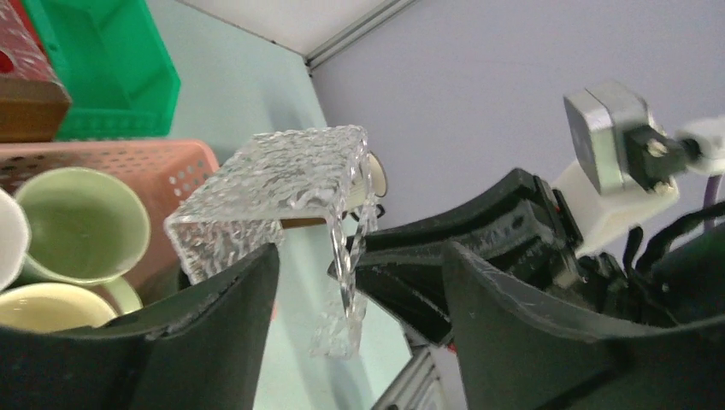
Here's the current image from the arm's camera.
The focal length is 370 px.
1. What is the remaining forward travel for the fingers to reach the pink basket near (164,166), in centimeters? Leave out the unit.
21.0
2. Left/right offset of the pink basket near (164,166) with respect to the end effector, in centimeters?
left 21.8
